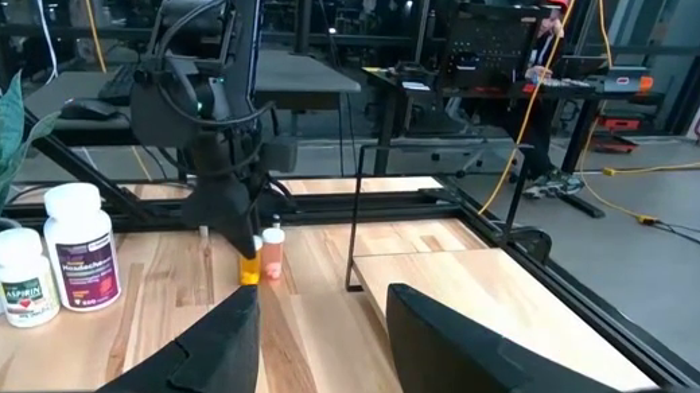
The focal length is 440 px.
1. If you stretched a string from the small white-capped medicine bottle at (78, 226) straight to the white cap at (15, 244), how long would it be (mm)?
About 61 mm apart.
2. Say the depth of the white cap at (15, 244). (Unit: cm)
The depth is 41.9 cm.
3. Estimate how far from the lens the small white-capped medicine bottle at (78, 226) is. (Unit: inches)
Somewhere near 16.9 in.
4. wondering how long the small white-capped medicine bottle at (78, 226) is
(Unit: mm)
Best guess, 135 mm.
